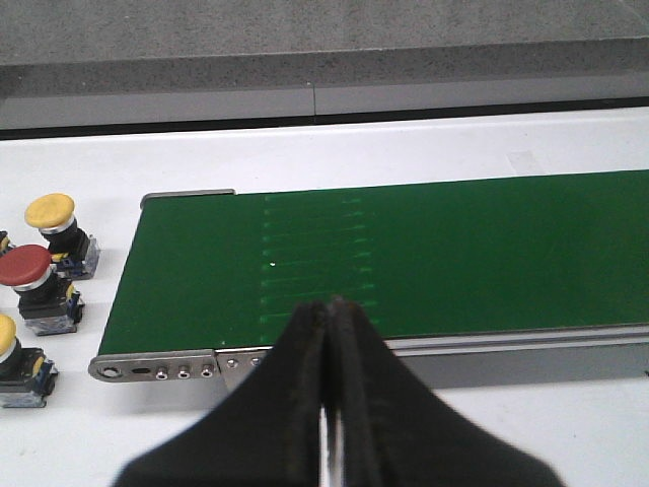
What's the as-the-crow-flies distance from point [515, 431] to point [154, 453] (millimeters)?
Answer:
344
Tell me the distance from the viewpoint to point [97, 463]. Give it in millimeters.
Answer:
341
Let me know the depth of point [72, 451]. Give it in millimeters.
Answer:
346
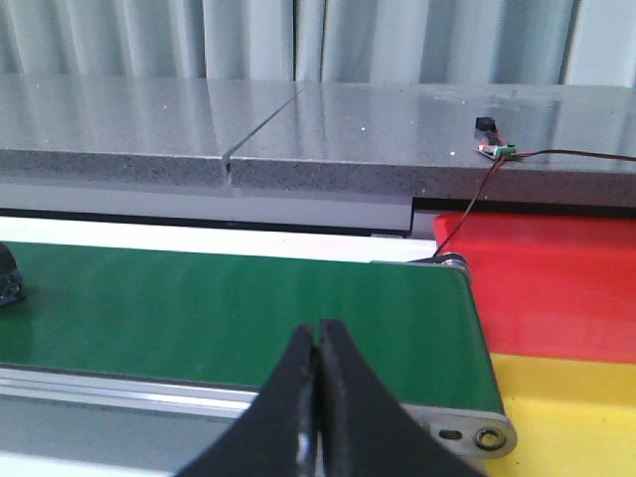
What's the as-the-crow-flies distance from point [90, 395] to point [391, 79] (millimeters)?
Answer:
1017
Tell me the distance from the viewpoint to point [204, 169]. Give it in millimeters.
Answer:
587
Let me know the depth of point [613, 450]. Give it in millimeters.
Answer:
310
